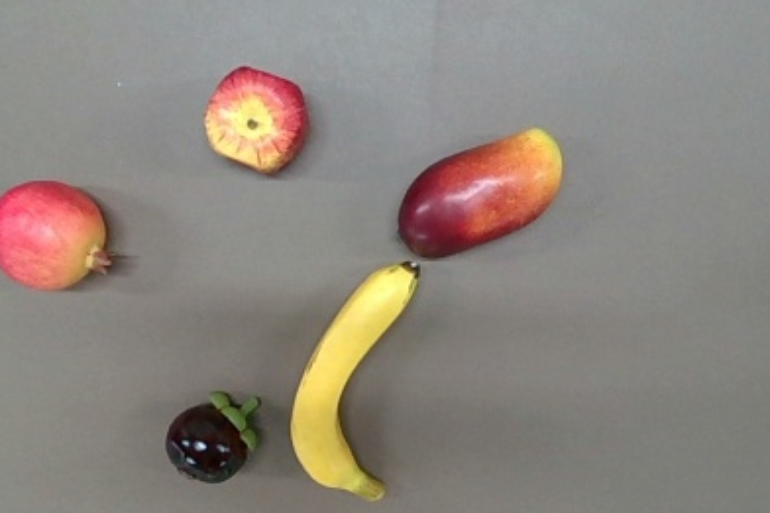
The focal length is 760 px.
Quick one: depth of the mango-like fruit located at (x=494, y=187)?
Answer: Roughly 49.9 centimeters from the viewpoint.
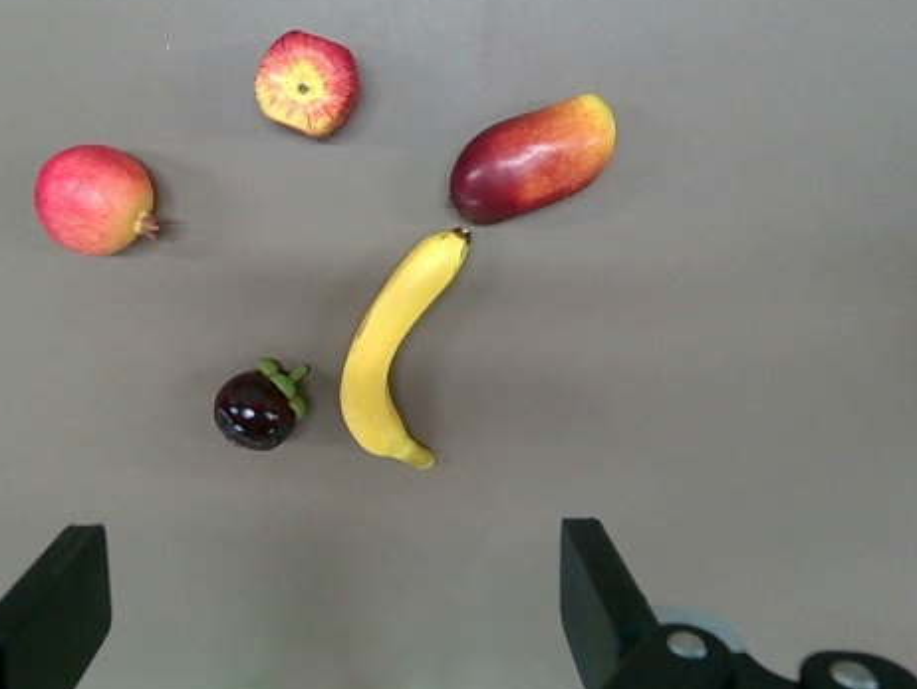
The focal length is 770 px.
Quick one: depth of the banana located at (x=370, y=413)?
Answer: Roughly 56.4 centimeters from the viewpoint.
